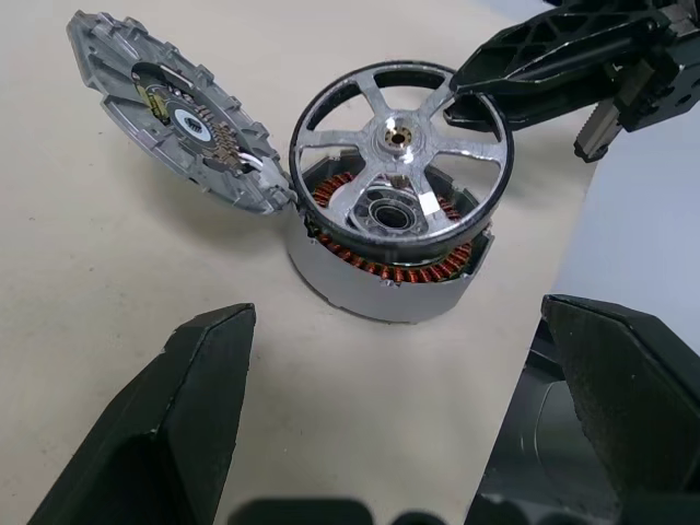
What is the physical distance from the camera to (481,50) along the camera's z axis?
158mm

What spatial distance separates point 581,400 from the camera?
87 millimetres

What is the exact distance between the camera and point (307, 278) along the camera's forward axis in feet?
0.593

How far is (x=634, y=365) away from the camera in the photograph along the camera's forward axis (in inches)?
2.77

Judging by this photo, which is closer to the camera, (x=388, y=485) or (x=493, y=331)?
(x=388, y=485)

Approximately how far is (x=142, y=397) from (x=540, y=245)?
0.232 meters

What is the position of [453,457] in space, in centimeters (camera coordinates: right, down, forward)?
(3.7, 6.9, 15.5)

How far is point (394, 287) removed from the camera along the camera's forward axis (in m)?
0.160

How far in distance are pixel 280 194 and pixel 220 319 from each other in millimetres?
88

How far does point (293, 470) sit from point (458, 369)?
79 millimetres

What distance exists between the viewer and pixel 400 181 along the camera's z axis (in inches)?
6.15

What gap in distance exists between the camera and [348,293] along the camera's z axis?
17.0 centimetres

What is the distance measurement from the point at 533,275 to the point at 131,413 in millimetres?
210

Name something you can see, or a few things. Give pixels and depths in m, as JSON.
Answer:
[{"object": "spoked rotor", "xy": [398, 139], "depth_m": 0.159}, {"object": "open motor housing", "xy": [387, 273], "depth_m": 0.162}]

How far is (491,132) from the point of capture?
0.171 meters

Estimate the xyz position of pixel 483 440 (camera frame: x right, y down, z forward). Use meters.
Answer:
(0.050, 0.065, 0.161)

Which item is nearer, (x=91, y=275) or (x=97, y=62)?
(x=97, y=62)
